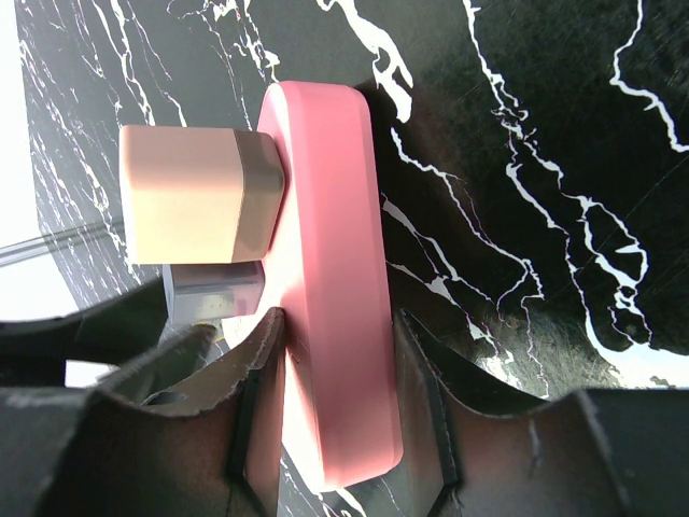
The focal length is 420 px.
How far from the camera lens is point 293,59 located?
0.552ft

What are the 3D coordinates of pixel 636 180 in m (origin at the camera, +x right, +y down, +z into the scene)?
(0.069, -0.020, 0.100)

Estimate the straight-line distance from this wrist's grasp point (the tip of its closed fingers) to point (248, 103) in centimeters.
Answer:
11.7

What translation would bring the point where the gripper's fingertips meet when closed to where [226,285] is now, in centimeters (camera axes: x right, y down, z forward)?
(-4.4, -1.1, 0.8)

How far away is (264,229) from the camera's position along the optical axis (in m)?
0.138

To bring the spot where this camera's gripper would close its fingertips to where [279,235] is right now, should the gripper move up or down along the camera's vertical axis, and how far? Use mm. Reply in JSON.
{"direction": "up", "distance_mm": 29}

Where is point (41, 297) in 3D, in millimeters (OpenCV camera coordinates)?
(-633, 71, 858)

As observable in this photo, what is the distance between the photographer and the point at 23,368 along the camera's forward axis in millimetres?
255

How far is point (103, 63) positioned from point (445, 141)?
0.967 ft

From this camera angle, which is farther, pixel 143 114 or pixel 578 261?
pixel 143 114

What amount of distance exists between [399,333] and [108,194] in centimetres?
39.7

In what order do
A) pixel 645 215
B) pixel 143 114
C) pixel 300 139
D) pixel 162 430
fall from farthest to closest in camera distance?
pixel 143 114 → pixel 300 139 → pixel 645 215 → pixel 162 430

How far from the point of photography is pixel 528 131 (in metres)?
0.114

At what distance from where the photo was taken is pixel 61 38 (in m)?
0.354

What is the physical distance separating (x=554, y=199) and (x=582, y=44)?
38mm

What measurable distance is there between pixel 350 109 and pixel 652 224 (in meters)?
0.088

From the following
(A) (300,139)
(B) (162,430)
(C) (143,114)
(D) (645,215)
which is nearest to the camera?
(B) (162,430)

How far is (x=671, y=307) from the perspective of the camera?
105 mm

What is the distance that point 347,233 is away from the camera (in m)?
0.129

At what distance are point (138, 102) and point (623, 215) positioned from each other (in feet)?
0.982

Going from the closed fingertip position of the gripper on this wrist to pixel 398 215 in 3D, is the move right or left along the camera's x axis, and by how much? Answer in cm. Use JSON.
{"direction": "right", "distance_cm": 2.0}

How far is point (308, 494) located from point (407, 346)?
266mm

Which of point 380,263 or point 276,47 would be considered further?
point 276,47

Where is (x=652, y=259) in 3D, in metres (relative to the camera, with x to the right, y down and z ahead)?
(0.076, -0.001, 0.104)

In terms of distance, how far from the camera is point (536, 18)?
10.4cm

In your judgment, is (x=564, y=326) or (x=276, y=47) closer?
(x=564, y=326)

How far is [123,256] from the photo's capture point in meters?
0.460
